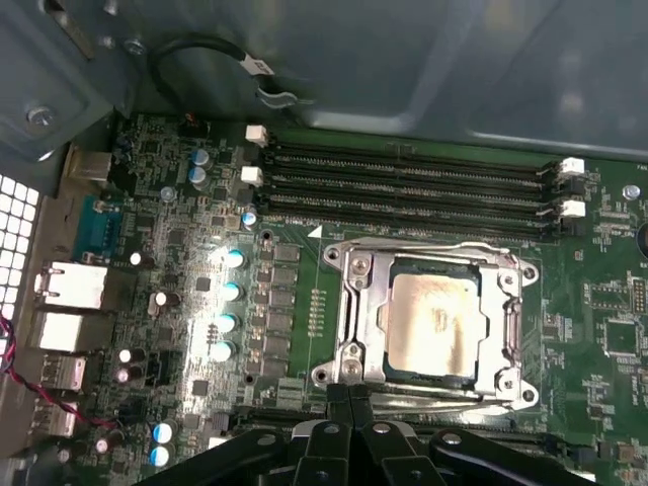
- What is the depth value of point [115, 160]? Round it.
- ~17 cm
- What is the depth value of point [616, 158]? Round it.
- ~20 cm
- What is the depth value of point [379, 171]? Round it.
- ~19 cm
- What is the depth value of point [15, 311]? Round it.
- ~15 cm
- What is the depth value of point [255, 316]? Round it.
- ~18 cm
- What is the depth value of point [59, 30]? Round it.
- ~12 cm
